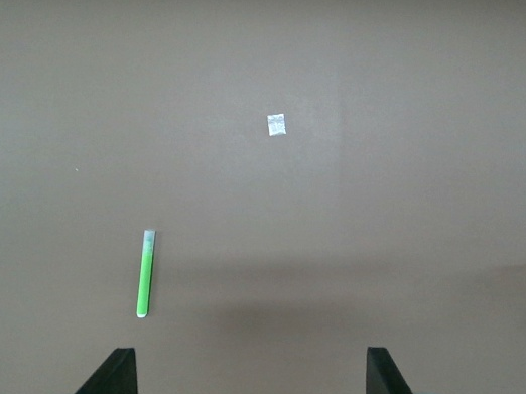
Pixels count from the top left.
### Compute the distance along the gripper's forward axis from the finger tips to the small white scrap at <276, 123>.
Roughly 419 mm ahead of the tips.

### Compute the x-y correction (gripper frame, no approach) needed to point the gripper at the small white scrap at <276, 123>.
Move the gripper 9 mm to the right and 149 mm up.

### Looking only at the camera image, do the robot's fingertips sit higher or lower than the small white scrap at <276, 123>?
The robot's fingertips are lower in the camera image.

